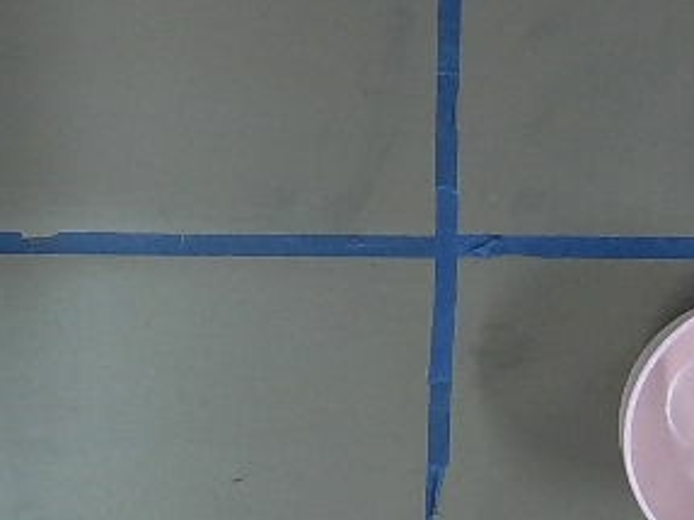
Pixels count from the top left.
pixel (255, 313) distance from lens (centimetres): 50.4
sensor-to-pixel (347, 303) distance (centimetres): 50.6
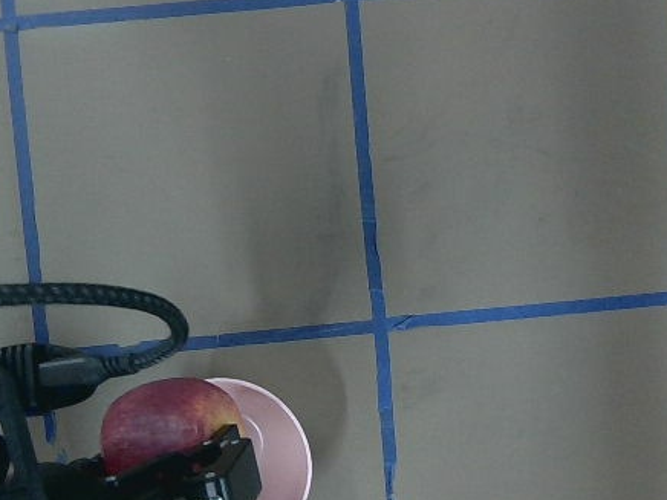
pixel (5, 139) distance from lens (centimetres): 50.4
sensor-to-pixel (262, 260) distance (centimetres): 51.2
